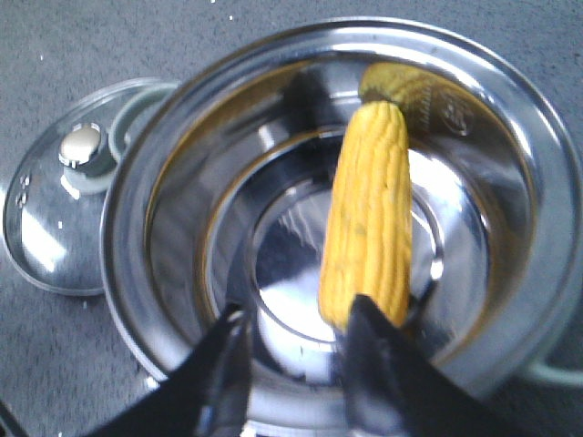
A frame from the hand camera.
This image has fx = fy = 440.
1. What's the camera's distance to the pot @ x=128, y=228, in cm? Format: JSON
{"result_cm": 23.3}
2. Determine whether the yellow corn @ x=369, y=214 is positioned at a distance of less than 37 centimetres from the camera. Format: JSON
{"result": true}
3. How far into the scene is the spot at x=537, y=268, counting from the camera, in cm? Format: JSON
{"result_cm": 18.6}
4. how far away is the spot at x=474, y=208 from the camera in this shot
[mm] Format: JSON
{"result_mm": 275}
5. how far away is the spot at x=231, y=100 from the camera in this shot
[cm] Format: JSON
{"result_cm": 28.5}
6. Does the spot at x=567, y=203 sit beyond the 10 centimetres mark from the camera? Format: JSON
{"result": true}
